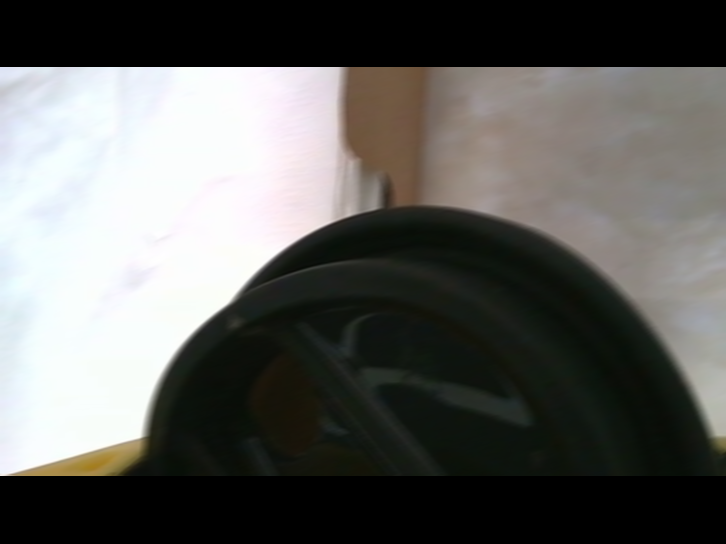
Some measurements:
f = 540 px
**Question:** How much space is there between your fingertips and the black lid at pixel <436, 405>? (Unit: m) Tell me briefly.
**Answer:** Something like 0.026 m.

